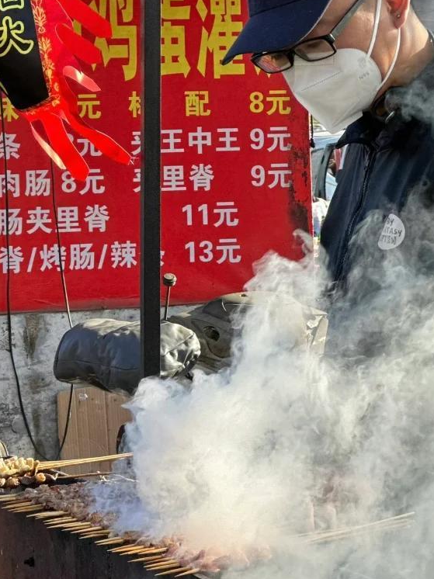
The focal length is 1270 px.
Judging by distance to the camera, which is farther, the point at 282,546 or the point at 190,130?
the point at 190,130

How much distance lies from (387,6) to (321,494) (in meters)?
1.14

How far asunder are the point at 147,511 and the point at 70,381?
18.1 inches

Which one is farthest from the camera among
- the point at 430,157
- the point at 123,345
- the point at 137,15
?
the point at 137,15

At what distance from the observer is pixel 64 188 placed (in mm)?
5106

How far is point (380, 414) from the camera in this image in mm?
2858

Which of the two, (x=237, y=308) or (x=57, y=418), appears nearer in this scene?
(x=237, y=308)

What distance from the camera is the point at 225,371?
3148 millimetres

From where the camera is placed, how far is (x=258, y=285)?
370 cm

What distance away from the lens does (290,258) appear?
540 centimetres

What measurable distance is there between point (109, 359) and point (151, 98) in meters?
0.77

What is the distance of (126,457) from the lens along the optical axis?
13.0 feet

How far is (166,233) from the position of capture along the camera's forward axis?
522 centimetres

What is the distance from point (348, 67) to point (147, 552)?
1.17 meters

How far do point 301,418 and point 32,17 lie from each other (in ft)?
5.83

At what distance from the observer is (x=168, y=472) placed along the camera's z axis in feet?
9.78

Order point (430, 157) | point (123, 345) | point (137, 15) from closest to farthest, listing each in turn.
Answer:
point (430, 157) < point (123, 345) < point (137, 15)

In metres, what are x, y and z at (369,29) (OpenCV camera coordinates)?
(0.33, -0.56, 2.77)

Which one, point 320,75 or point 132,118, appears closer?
point 320,75

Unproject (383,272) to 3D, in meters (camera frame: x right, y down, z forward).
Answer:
(0.36, -0.04, 2.81)

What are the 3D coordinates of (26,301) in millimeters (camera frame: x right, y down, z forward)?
(-769, 49, 5079)

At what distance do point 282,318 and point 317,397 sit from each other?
0.86 feet

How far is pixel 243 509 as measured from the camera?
2945mm
